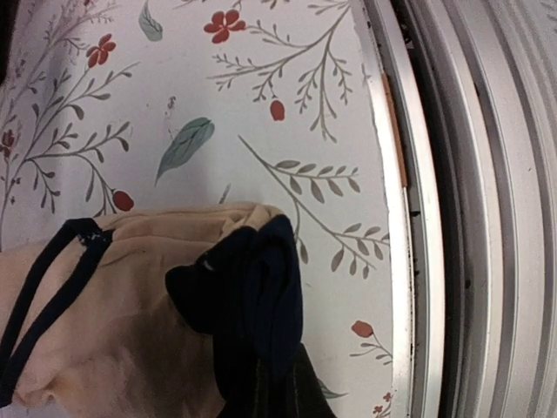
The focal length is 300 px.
Prompt: Checking alignment with the beige cloth at pixel column 120, row 356: does the arm go left or right?
1: left
2: right
Response: 1

